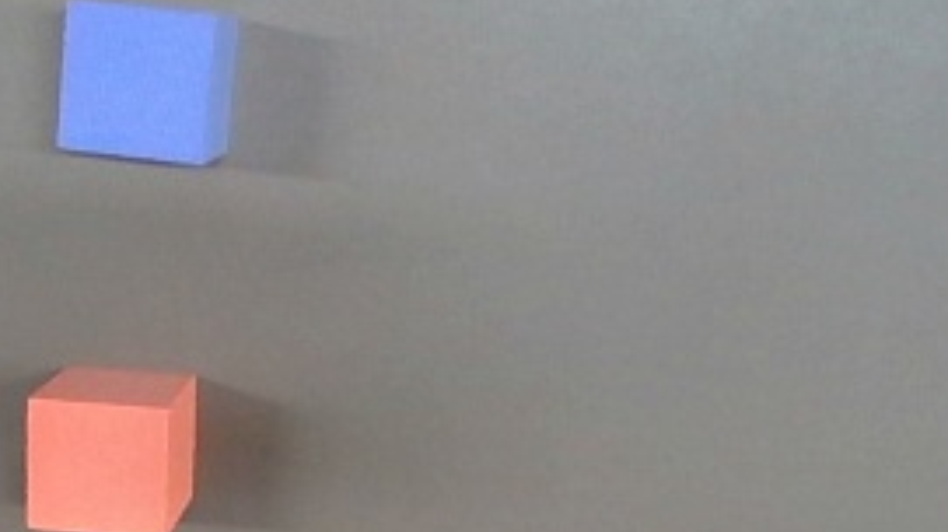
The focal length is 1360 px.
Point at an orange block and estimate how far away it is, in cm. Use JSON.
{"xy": [110, 432], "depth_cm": 58.5}
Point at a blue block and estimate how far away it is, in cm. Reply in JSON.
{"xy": [148, 71], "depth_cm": 54.5}
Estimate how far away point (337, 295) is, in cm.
62.2
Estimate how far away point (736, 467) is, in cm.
62.6
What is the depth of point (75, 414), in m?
0.585
